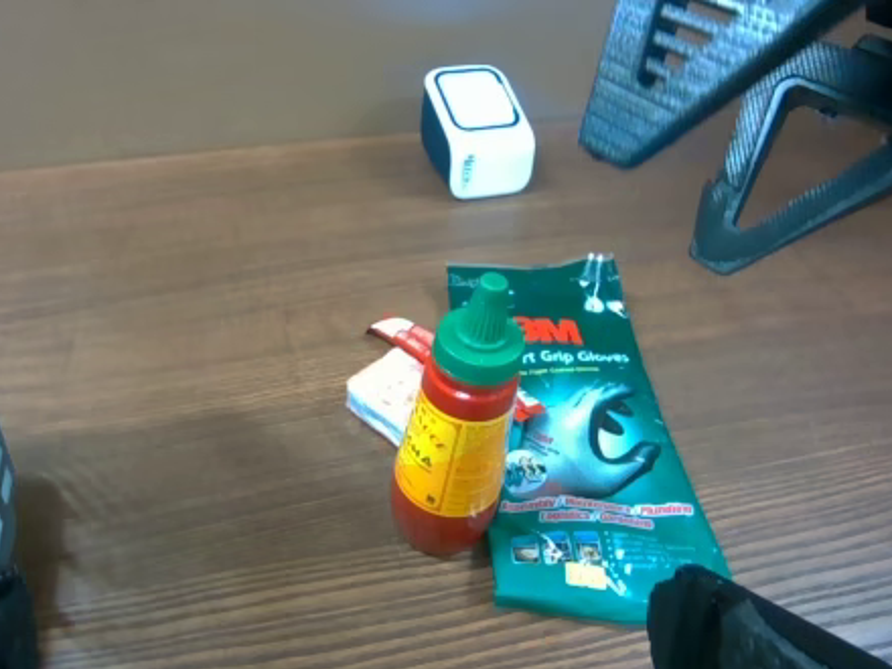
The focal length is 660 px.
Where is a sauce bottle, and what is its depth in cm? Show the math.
Pixel: (447, 483)
Opposite edges: (417, 403), (508, 424)
Size in pixels = sqrt((508 - 417)**2 + (424 - 403)**2) = 93 px
Actual size ~ 4.4 cm
Depth = focal length * actual size / size in pixels = 660 * 4.4 / 93 = 31.2 cm
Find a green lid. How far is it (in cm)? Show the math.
Pixel: (479, 345)
Opposite edges: (470, 381), (496, 275)
Size in pixels = sqrt((496 - 470)**2 + (381 - 275)**2) = 109 px
Actual size ~ 4.8 cm
Depth = focal length * actual size / size in pixels = 660 * 4.8 / 109 = 29.1 cm
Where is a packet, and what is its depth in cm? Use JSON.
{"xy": [601, 526], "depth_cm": 37.8}
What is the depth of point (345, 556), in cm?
38.3
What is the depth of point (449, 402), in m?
0.302
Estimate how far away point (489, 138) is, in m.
0.628
